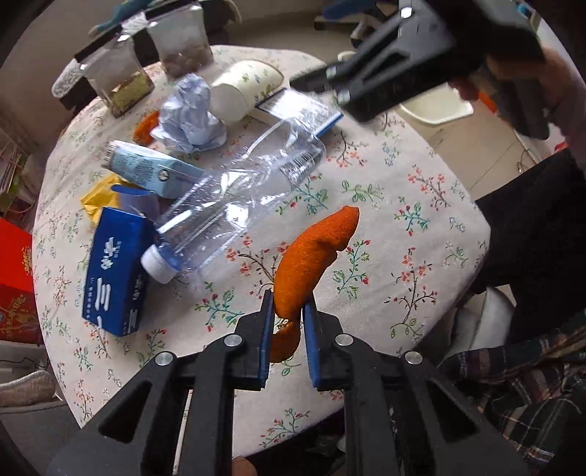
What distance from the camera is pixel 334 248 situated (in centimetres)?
9.7

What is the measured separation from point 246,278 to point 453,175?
26.2 centimetres

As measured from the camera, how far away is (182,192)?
18.5cm

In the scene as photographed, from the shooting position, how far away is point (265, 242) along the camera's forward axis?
192 millimetres

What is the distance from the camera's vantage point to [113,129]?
254 mm

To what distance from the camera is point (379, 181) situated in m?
0.209

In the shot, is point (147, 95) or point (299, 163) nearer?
point (299, 163)

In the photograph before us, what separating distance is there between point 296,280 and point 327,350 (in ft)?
0.116

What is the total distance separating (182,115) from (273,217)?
0.467ft

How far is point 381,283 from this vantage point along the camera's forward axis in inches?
7.05

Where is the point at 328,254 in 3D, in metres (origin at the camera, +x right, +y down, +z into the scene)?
(0.018, 0.005, 0.098)

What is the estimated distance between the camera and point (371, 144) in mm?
225

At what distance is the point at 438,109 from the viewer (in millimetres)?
347

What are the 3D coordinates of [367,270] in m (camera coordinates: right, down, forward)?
(0.067, 0.023, 0.183)

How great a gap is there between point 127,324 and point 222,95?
0.235 metres

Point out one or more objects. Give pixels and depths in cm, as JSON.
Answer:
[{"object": "orange peel", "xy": [311, 253], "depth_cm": 9.7}, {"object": "flowered table", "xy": [403, 220], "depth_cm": 19.6}]

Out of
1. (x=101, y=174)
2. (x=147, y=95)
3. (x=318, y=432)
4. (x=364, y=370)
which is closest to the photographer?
(x=364, y=370)

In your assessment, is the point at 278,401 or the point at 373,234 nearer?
the point at 278,401
